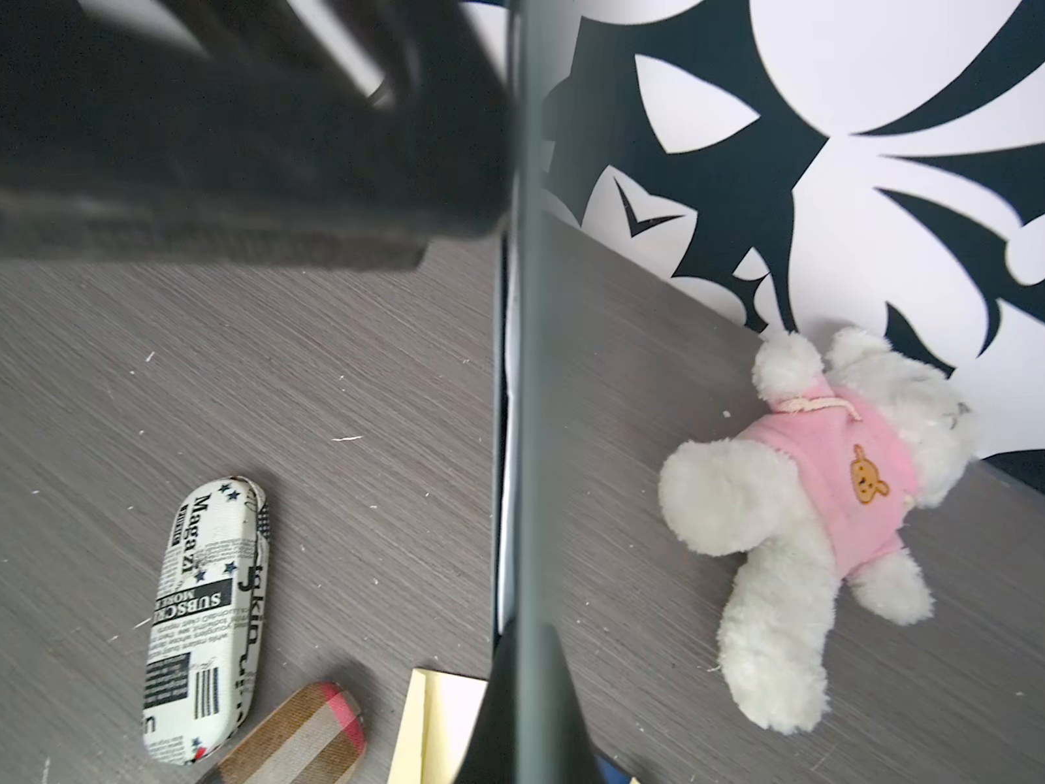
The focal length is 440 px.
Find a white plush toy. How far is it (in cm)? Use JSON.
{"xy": [804, 491], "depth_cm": 30.4}
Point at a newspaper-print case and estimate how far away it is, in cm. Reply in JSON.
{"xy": [211, 586], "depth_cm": 28.4}
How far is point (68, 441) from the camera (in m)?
0.343
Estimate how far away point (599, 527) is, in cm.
36.8
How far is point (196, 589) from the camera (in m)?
0.285
